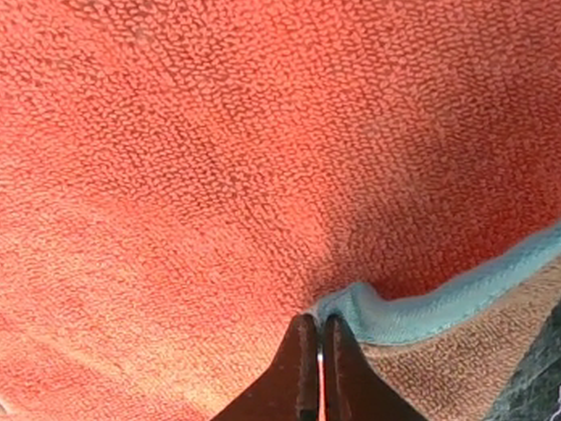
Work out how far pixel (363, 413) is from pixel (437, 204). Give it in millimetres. 60 mm
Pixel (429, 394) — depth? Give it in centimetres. 17.2 cm
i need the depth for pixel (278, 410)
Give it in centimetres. 8.9 cm
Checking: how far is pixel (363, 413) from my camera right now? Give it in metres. 0.087 m
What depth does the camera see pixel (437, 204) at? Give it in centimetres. 13.3 cm
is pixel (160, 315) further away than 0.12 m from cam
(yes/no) yes
